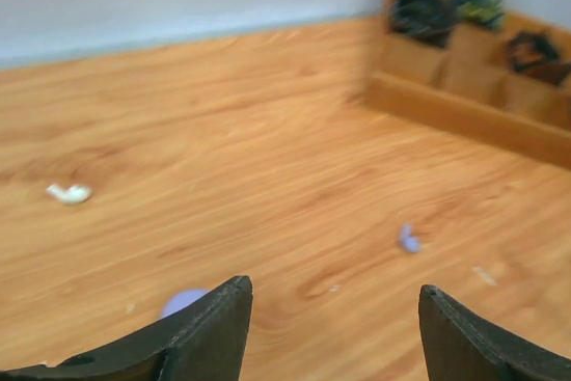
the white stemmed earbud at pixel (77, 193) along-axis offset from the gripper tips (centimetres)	16.6
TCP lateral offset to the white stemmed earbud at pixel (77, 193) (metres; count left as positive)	0.225
